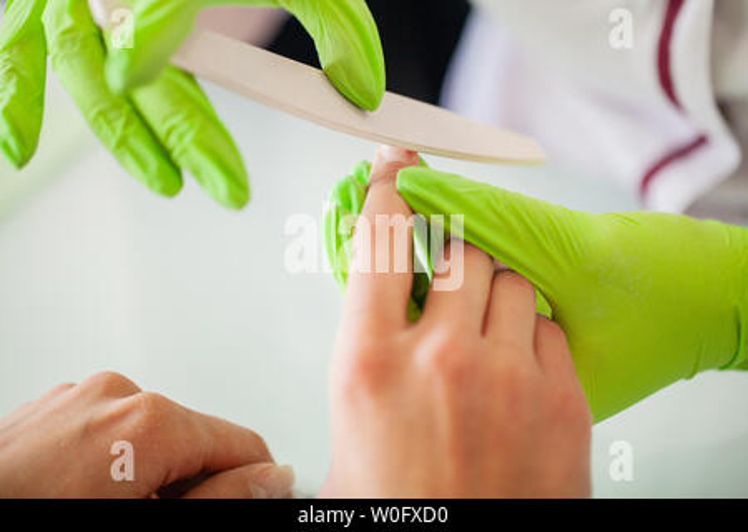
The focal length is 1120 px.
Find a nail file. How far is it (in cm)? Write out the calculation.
Pixel: (344, 115)
Opposite edges: (178, 52), (541, 162)
Span in pixels = sqrt((541 - 178)**2 + (162 - 52)**2) = 379 px
Real span ~ 12.0 cm
Distance = focal length * real span / span in pixels = 1120 * 12.0 / 379 = 35.5 cm
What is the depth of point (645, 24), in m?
0.469
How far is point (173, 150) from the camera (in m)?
0.356
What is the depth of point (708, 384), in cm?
43.2
